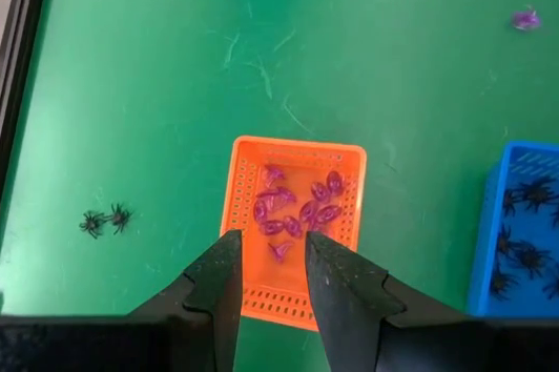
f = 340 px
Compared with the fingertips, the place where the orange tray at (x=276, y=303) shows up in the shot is lower.
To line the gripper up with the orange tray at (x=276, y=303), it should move 1.9 cm right and 14.6 cm down.
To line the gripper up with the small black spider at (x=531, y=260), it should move 23.2 cm right and 10.0 cm down.
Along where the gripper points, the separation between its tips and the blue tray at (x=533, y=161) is 16.0 cm.
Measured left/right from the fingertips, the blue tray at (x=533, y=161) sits 21.8 cm right.
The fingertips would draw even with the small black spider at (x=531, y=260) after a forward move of 15.0 cm.
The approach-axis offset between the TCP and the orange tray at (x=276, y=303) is 15.3 cm.
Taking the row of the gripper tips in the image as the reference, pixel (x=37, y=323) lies below it.
